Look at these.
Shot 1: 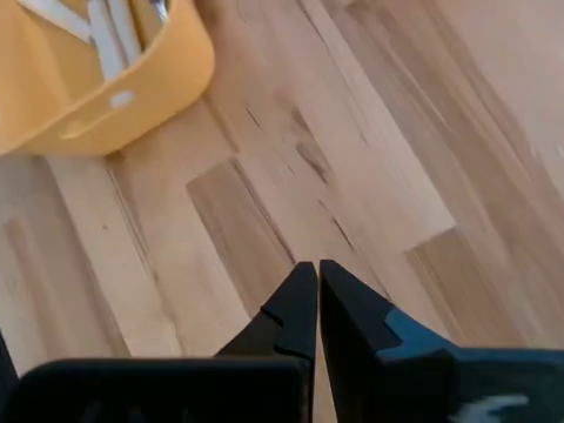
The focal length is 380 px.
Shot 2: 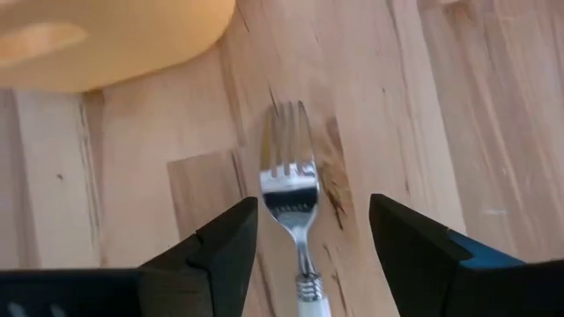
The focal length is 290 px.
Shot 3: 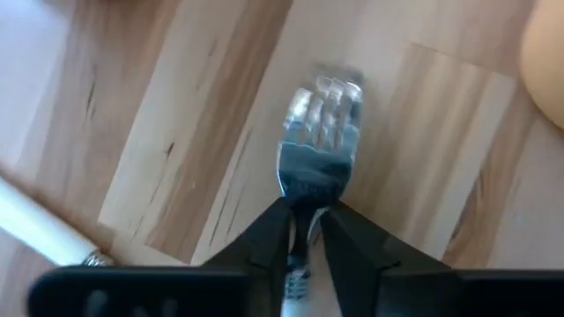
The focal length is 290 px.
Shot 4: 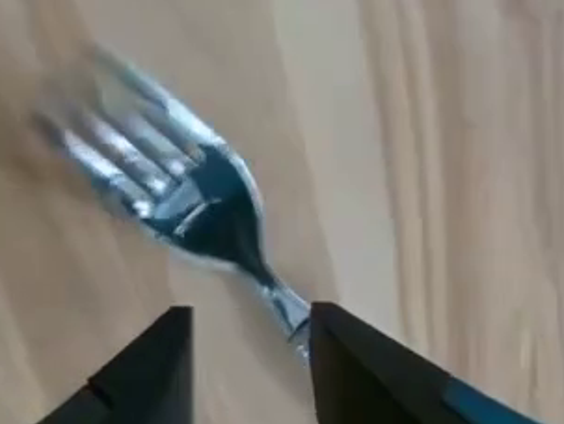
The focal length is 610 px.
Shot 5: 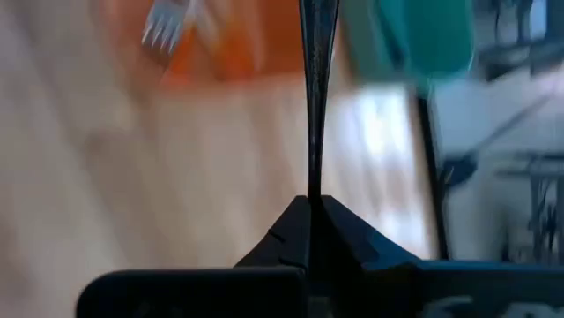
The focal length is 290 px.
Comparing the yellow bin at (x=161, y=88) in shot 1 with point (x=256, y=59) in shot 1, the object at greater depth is point (x=256, y=59) in shot 1.
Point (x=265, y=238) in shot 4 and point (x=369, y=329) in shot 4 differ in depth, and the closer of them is point (x=369, y=329) in shot 4.
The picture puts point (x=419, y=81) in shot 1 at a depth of 21.4 cm.
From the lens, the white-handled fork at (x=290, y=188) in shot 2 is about 11.4 cm away.
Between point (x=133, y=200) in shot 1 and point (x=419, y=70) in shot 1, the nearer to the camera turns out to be point (x=419, y=70) in shot 1.
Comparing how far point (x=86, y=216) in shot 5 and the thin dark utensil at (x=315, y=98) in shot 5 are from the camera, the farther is point (x=86, y=216) in shot 5.
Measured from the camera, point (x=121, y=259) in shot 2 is 14.9 cm away.
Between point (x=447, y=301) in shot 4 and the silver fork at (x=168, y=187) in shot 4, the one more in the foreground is the silver fork at (x=168, y=187) in shot 4.
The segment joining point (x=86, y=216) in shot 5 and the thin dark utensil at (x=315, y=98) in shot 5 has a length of 18.7 cm.
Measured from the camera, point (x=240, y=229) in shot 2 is 7.9 cm away.
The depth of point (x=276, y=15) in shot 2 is 13.6 cm.
